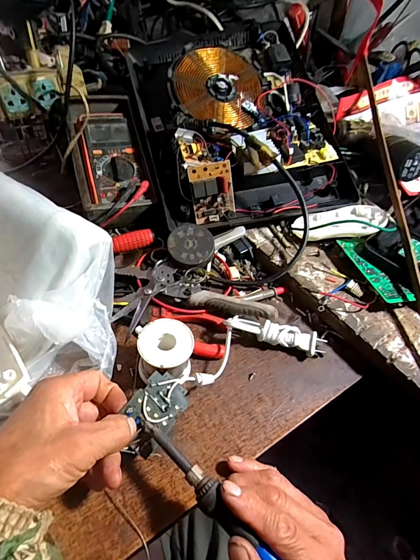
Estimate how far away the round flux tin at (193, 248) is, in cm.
41.0
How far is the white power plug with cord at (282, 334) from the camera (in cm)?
36.6
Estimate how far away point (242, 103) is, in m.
0.46
